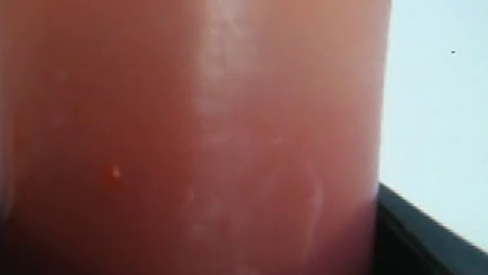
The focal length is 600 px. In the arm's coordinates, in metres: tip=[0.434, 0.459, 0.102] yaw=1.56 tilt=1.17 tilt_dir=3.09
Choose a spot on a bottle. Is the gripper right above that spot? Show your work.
Bottle: at (182, 94)
Going straight down, the gripper lands at: (177, 250)
Gap right in the picture ≈ -0.008 m
Gap up in the picture ≈ -0.012 m (as if seen from straight overhead; perspective puts the point's pixel above the landing spot)
Picture right, in the arm's axes = (cos(yaw), sin(yaw)) = (cos(1.56), sin(1.56)) = (0.011, 1.000)
Picture up, in the arm's axes = (-sin(yaw), cos(yaw)) = (-1.000, 0.011)
Move = gap right × picture right + gap up × picture up = -0.008 × (0.011, 1.000) + (-0.012) × (-1.000, 0.011) = (0.012, -0.008) m
New position = tip + move = (0.434, 0.459) + (0.012, -0.008) = (0.446, 0.451) m
Distance to move = √(0.012² + (-0.008)²) = 0.014 m
Lined up (within 0.02 m)? 0.014 < 0.02, so yes
